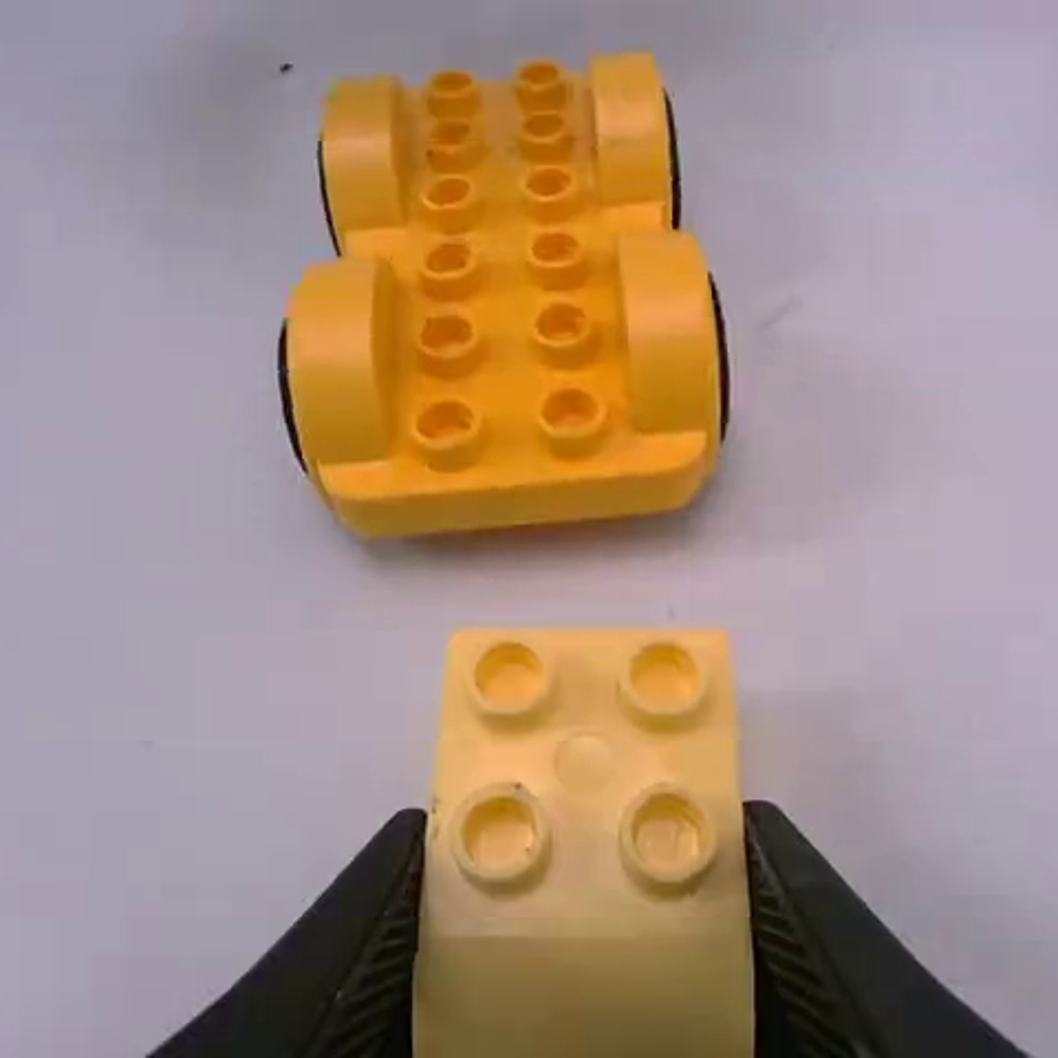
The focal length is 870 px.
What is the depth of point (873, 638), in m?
0.118
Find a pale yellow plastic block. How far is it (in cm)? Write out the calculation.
Position in the image: (587, 904)
Endpoints: (428, 844), (741, 844)
Size in pixels = 741 - 428 = 313 px
Actual size ≈ 3.1 cm
Depth = focal length × actual size / size in pixels = 870 × 3.1 / 313 = 8.6 cm
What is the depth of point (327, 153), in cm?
13.7
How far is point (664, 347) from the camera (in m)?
0.111
